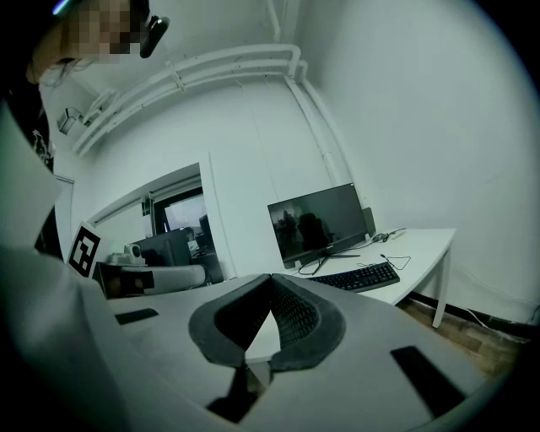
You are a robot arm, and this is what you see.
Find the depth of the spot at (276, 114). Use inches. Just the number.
44.7
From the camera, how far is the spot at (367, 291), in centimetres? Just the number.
37.3
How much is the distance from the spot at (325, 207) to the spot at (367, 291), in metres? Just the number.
0.534
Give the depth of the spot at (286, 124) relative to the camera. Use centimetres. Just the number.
112.4
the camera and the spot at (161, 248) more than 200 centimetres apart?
No.
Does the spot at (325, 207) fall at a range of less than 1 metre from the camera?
Yes.
